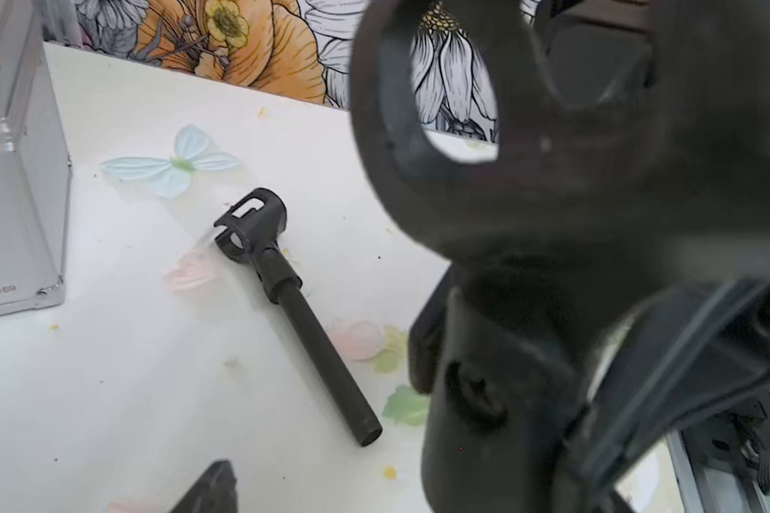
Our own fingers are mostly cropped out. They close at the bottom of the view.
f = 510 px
Q1. Forward gap along the gripper's pointing direction between gripper tips and the black tube at (363, 423)?
A1. 15 cm

Q2. To center the gripper on the black tube at (363, 423), go left or right?
A2. Left

